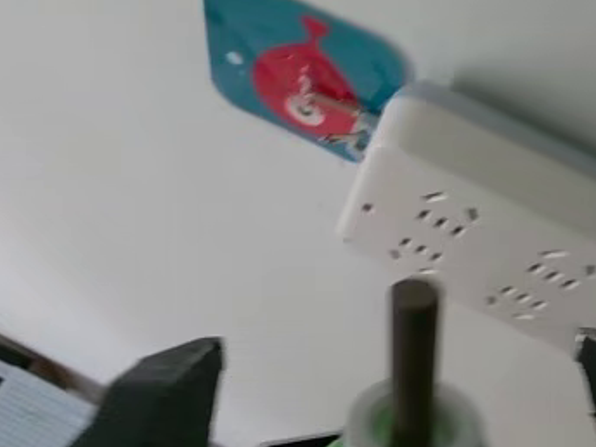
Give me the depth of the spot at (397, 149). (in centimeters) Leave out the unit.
20.5

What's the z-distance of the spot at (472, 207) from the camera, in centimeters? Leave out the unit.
20.8

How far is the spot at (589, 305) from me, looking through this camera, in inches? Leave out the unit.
8.6

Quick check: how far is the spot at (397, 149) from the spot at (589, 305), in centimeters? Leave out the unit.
8.5

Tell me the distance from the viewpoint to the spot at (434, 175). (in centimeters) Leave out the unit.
20.6

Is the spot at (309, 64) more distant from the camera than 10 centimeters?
yep

